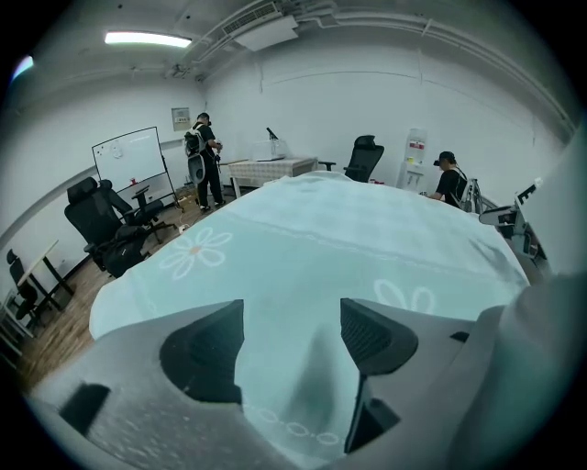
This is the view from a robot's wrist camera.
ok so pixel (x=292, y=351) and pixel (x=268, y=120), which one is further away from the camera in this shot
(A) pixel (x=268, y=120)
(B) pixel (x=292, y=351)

(A) pixel (x=268, y=120)

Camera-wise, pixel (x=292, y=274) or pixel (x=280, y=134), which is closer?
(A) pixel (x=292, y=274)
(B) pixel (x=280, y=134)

(A) pixel (x=292, y=274)

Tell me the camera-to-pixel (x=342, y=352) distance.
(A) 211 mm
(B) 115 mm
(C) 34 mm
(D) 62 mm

(B) 115 mm

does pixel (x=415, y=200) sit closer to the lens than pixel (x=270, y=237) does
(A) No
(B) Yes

(A) No

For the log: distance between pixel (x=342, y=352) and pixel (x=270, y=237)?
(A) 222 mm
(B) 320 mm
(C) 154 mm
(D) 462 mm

(A) 222 mm

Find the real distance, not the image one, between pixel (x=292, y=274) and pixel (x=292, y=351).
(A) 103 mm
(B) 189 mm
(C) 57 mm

(A) 103 mm

